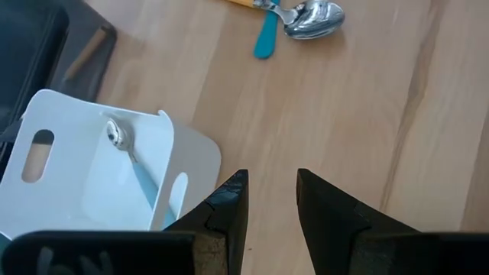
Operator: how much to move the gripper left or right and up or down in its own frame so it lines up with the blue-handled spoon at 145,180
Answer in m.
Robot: Left: 0.117m, then down: 0.075m.
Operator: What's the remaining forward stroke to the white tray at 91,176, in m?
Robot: 0.167m.
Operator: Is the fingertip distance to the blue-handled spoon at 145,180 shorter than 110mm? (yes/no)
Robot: No.
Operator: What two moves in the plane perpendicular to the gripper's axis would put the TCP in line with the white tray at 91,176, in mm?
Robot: Left: 198mm, then down: 87mm.
